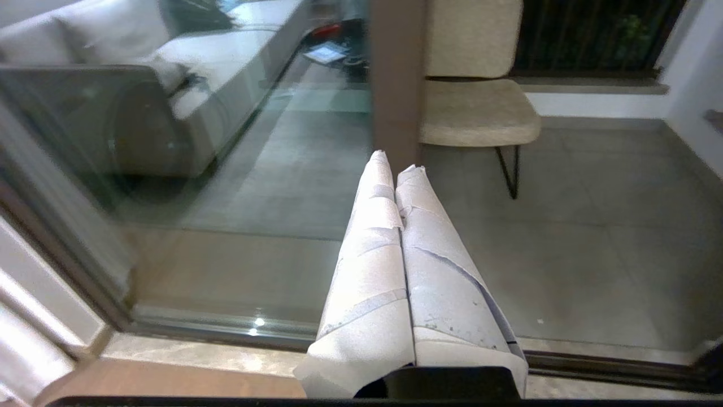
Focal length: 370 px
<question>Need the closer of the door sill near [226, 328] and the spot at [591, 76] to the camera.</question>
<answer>the door sill near [226, 328]</answer>
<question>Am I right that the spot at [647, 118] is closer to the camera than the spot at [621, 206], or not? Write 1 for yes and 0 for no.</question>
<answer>0</answer>
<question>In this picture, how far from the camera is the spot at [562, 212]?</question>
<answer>about 1.62 meters</answer>
